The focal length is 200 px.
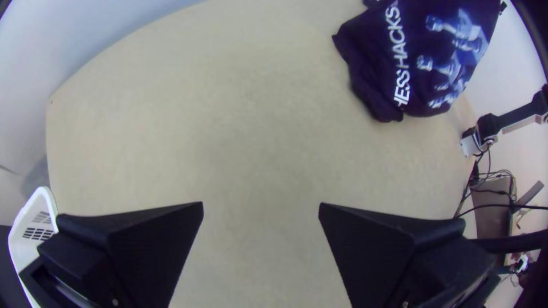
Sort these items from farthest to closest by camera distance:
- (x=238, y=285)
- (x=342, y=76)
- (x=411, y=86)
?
(x=342, y=76)
(x=411, y=86)
(x=238, y=285)

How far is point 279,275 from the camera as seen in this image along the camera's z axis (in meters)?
0.230

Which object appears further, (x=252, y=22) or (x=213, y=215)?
(x=252, y=22)

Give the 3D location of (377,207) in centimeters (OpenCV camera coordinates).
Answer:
(18.5, 7.8, 26.7)

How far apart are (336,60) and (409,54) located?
5.89 inches

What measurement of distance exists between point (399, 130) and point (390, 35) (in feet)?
0.598

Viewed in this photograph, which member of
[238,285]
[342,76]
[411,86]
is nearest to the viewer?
[238,285]

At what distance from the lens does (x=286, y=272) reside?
232 millimetres

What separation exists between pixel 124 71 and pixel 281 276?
1.448 feet

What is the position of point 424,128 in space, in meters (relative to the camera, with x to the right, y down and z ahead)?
(0.366, -0.067, 0.323)

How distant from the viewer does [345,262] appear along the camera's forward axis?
7.5 cm

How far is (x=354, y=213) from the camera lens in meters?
0.075

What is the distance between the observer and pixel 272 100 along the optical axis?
0.294 m

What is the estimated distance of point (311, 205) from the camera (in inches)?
10.18

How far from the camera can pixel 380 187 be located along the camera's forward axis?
0.276m

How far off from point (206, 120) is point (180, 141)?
0.160 ft

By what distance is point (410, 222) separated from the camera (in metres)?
0.051

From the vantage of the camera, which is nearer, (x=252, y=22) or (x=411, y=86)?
(x=411, y=86)

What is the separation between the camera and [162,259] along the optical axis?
64 millimetres

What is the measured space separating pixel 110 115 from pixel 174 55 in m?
0.158

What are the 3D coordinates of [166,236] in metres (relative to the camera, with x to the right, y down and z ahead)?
(-0.038, 0.032, 0.069)

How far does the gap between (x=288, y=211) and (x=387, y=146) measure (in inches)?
8.42

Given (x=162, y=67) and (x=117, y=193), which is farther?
(x=162, y=67)
